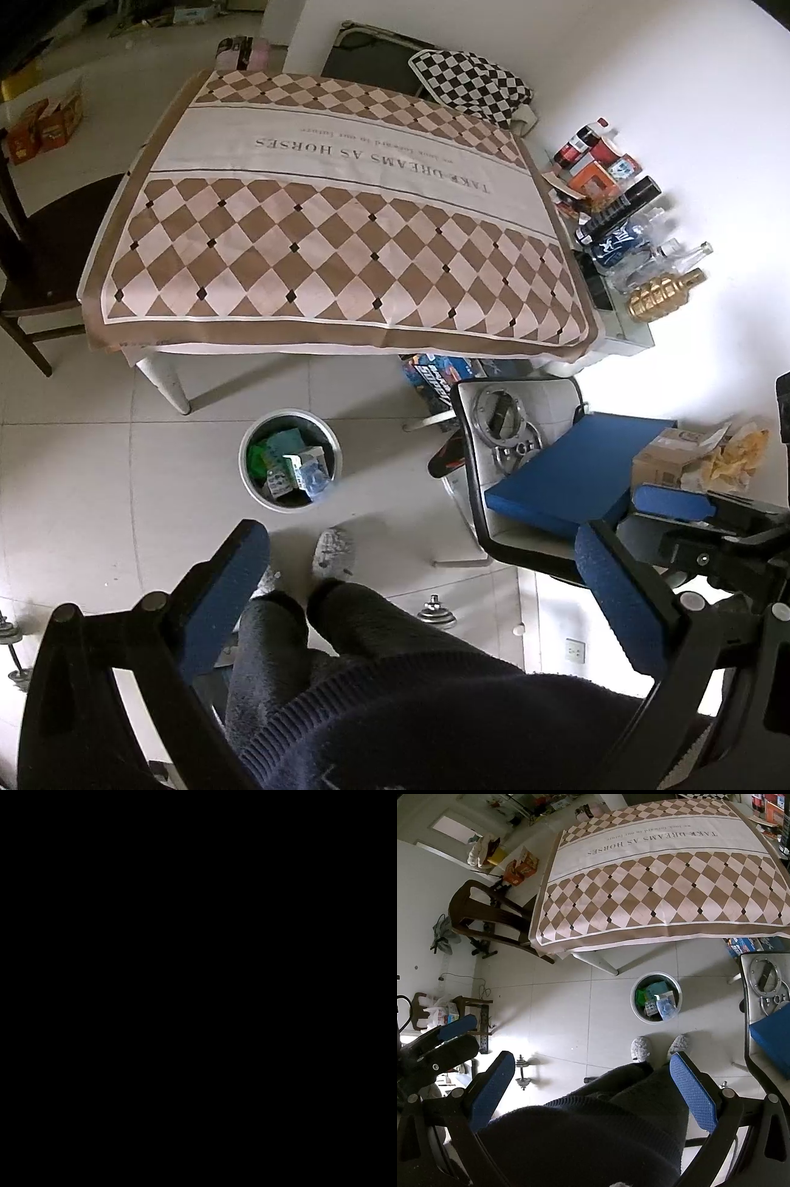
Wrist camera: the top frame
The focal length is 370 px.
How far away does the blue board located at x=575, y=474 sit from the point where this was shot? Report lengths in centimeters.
72.8 centimeters

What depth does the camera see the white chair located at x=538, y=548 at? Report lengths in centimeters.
67.6 centimeters

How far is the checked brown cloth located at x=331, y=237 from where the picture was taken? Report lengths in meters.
0.517 meters

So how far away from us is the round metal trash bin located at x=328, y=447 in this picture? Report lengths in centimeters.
94.0 centimeters

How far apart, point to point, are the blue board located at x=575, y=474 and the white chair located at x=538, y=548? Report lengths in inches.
7.1 inches

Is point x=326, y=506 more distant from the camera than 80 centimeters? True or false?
true

